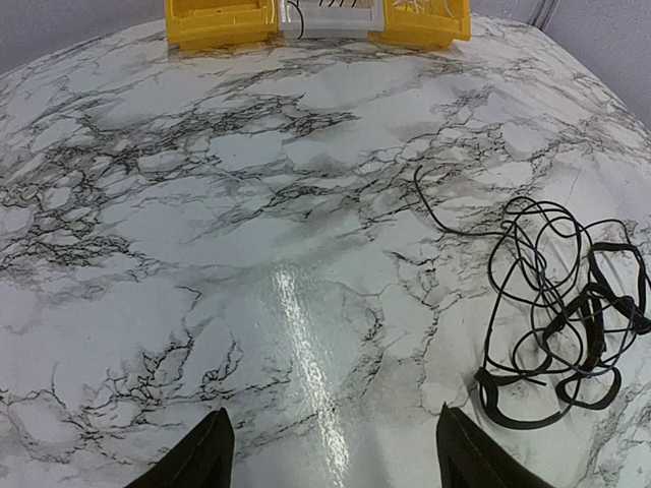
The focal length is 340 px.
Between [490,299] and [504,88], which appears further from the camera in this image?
[504,88]

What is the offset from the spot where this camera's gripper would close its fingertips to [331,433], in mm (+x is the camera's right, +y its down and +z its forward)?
(-1, 36, 59)

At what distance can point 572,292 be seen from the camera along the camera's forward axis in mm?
207

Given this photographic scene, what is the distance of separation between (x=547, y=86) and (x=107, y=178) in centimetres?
52.9

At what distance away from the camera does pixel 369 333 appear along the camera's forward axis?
0.181m

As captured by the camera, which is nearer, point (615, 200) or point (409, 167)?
point (409, 167)

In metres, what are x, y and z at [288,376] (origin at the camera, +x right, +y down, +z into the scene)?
(-0.022, 0.064, 0.165)

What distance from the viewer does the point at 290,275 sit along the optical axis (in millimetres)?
195

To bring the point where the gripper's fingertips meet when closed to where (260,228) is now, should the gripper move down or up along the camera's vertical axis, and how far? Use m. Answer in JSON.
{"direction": "up", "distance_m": 0.067}

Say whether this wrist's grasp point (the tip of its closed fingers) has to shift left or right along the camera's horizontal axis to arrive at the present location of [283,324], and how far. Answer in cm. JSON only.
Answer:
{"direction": "left", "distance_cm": 2.7}

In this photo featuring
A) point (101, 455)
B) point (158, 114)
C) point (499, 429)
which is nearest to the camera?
point (101, 455)

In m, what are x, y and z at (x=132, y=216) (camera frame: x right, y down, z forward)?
(-0.135, -0.023, 0.205)

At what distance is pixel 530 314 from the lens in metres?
0.195

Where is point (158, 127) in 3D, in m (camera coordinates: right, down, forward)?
(-0.146, -0.104, 0.252)

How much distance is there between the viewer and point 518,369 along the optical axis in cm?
17.4

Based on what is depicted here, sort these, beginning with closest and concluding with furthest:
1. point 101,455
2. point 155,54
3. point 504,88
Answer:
1. point 101,455
2. point 155,54
3. point 504,88

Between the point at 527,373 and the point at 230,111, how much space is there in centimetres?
29.3

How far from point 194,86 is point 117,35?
23.9 centimetres

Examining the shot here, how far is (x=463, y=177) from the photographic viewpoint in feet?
0.827

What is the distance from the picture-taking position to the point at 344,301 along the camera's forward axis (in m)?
0.190

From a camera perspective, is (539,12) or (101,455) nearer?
(101,455)

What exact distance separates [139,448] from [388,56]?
16.46 inches

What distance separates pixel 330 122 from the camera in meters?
0.269

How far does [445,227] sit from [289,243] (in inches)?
4.04

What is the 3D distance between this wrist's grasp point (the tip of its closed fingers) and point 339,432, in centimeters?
7.0

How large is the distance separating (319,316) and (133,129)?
22.5 cm

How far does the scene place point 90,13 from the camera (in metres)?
0.342
